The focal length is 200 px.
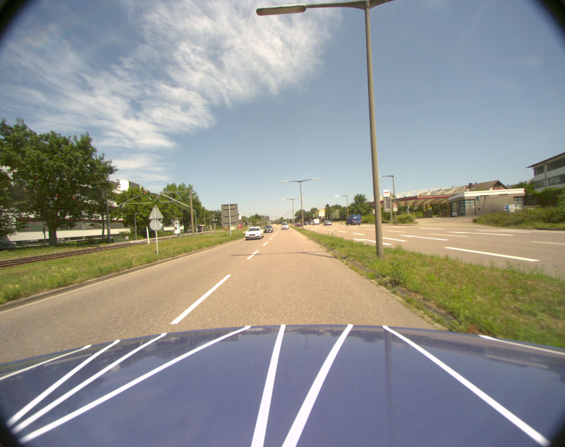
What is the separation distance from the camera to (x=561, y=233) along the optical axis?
1215 centimetres

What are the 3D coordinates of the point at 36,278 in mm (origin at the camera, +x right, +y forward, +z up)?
(-8107, 6504, -1734)

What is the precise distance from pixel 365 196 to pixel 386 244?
2221 inches

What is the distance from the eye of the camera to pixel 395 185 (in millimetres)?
34649

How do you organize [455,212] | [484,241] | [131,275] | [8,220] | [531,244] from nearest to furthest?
1. [131,275]
2. [531,244]
3. [484,241]
4. [8,220]
5. [455,212]

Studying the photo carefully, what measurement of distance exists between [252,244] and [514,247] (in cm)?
1613

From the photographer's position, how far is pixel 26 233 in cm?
2848

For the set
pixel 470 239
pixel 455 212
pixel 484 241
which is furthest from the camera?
pixel 455 212

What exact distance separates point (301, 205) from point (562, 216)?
26710mm

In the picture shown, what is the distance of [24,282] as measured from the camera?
19.5ft

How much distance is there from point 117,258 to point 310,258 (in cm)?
1036

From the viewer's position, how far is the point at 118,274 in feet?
23.0

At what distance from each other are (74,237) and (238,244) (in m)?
37.9

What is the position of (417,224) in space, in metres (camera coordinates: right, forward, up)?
(20.85, 30.95, 0.16)

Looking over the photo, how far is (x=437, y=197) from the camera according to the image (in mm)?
46673

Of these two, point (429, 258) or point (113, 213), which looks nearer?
point (429, 258)

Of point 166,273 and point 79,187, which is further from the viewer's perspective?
point 79,187

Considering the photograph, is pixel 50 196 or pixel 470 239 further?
pixel 50 196

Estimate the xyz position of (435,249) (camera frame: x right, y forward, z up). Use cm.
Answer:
(748, 977, -115)

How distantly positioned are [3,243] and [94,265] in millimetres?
34052

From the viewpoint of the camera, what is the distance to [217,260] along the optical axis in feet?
32.8

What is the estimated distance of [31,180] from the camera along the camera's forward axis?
68.5 ft

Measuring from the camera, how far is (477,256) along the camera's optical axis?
7.54 meters
